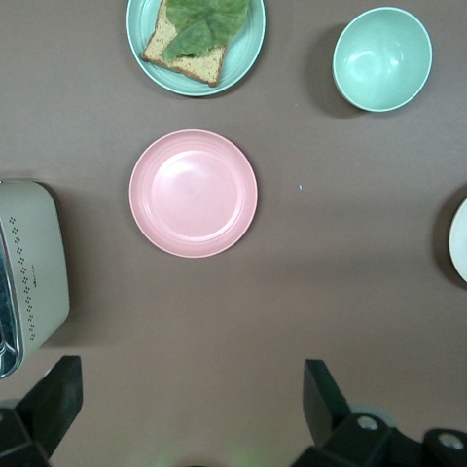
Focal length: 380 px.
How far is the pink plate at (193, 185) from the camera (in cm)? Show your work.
Real span: about 20.1 cm
Edge pixels: (193, 129), (193, 257)
Apparent span = 257 - 129 = 128 px
Depth = focal length * real span / apparent span = 380 * 20.1 / 128 = 59.7 cm
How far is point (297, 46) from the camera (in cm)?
55.8
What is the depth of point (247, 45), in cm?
55.3
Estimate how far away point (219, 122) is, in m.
0.583
